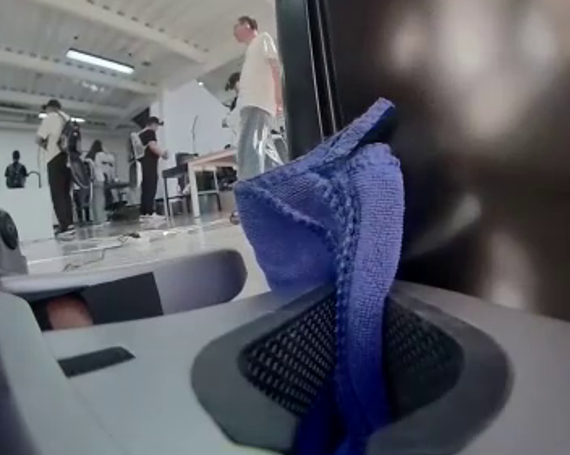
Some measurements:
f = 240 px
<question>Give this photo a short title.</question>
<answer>Blue cloth in a gripper</answer>
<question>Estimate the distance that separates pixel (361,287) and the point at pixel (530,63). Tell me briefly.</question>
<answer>Close to 11.4 cm.</answer>
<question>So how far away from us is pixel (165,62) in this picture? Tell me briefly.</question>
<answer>About 401.4 cm from the camera.</answer>
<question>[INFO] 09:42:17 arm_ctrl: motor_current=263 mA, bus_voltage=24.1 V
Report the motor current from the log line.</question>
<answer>263 mA</answer>
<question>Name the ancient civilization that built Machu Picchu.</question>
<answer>The Inca civilization built Machu Picchu.</answer>
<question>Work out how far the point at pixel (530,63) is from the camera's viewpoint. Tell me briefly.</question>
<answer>5.0 cm, roughly.</answer>
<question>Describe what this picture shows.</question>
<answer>A blue cloth is held in a grey and black gripper beside a dark, glossy surface, while several people stand in a bright room with tables in the background.</answer>
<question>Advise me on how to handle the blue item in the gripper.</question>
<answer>Grip the cloth firmly by a bunched section and keep its loose ends from snagging.</answer>
